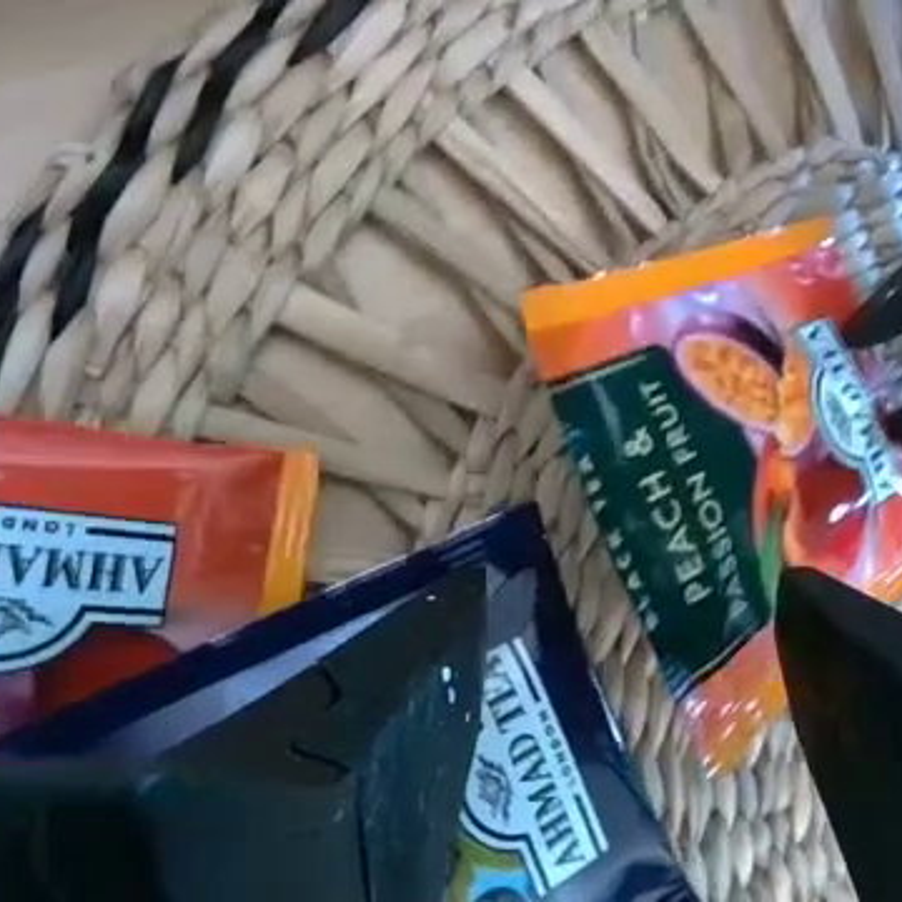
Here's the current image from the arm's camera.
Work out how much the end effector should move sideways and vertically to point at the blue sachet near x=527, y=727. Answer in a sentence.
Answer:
Move the gripper 1.1 cm left and 1.5 cm down.
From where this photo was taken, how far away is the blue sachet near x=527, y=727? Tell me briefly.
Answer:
10.9 cm or so.
